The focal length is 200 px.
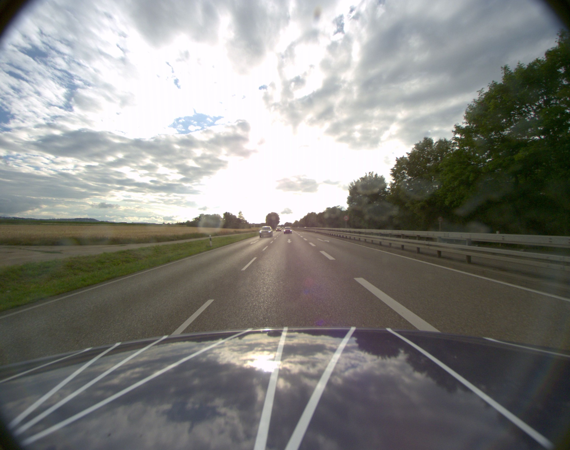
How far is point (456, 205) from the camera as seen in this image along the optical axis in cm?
1811

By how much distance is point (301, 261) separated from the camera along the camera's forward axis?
9309 millimetres

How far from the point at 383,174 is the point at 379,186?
13.0 feet

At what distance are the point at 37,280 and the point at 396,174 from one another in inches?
1358

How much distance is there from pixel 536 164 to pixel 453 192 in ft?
18.1

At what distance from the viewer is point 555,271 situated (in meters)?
4.36

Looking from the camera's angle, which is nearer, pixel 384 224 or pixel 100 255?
pixel 100 255

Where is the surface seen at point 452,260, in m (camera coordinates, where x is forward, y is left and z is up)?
(8.29, -6.90, -1.39)

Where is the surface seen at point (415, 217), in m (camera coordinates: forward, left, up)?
(29.36, -19.03, 1.44)

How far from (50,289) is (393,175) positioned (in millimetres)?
34079

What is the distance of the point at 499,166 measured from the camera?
14000 mm

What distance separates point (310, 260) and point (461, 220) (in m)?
21.2

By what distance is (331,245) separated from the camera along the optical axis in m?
16.0

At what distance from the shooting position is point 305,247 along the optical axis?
15.4 metres

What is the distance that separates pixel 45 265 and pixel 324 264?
12219mm

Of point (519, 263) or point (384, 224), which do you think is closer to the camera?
point (519, 263)

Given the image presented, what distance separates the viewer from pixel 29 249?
14.2m

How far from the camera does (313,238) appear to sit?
24.6 m

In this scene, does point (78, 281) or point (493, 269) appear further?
point (78, 281)

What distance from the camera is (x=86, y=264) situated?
976cm

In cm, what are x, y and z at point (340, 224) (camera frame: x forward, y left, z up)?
(7123, -1930, 94)

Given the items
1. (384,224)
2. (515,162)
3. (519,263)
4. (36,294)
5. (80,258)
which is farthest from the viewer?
(384,224)

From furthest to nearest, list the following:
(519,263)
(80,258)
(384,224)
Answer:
(384,224), (80,258), (519,263)
